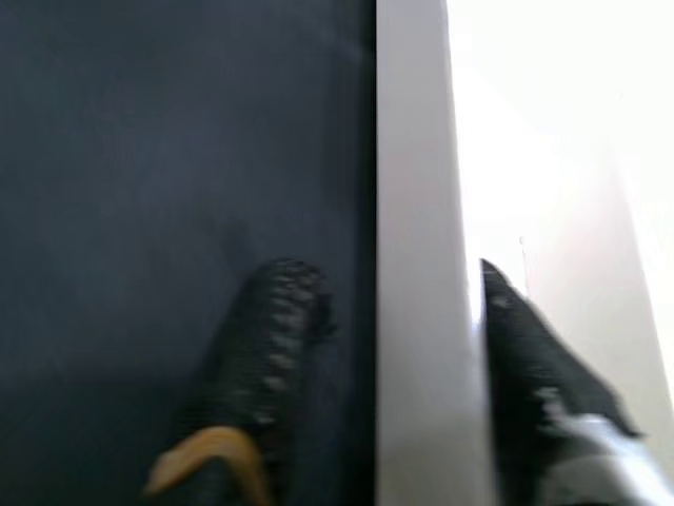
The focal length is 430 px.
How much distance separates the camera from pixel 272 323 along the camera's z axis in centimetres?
7.2

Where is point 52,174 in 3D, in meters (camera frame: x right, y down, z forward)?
(-0.062, -0.016, 0.091)

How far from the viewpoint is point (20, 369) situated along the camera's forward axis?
0.080 meters

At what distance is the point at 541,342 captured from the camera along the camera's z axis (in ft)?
0.216

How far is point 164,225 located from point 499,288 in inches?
3.14

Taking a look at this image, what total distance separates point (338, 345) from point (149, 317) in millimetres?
43

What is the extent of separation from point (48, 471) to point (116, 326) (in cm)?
2.9

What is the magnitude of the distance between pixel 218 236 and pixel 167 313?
32 mm

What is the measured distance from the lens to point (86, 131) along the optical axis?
3.84 inches

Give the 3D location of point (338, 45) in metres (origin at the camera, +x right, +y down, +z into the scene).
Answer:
(0.000, -0.066, 0.138)

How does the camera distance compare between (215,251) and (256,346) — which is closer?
(256,346)

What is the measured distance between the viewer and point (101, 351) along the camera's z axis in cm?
8.5

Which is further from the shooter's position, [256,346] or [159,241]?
[159,241]

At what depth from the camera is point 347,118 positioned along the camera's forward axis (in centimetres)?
13.9

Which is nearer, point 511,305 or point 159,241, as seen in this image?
point 511,305

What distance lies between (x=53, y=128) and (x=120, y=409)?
2.53 inches

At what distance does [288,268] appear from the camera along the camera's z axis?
9.1 centimetres

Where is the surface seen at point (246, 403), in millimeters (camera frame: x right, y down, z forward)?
(-13, 23, 63)

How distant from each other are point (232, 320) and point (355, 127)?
91 mm

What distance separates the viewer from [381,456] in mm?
77

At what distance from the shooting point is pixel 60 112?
96mm
